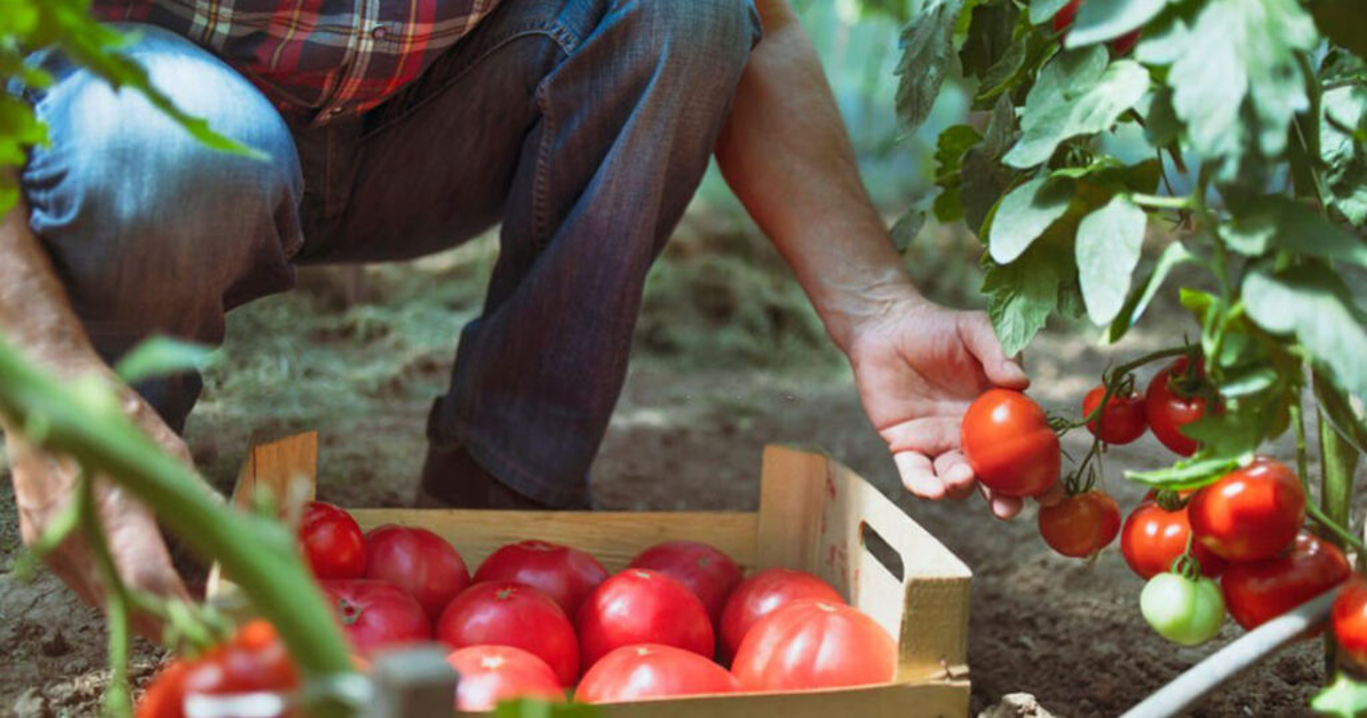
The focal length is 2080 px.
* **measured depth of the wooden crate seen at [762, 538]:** 145.0 centimeters
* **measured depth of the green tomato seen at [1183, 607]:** 111.4 centimeters
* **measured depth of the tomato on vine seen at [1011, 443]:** 120.9 centimeters
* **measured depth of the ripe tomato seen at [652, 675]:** 113.8 centimeters
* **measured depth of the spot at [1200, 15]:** 101.3 centimeters
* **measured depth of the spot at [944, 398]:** 135.7 centimeters
